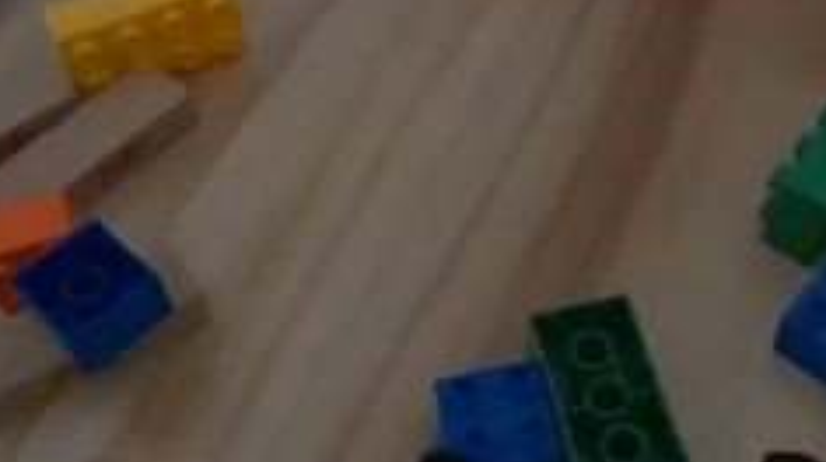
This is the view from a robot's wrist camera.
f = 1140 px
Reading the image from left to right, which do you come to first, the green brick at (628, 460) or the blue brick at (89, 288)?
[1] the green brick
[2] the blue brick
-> [2] the blue brick
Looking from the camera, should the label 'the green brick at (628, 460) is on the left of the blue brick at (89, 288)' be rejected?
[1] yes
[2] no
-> [1] yes
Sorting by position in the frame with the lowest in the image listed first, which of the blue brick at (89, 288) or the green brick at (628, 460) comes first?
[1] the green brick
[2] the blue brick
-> [1] the green brick
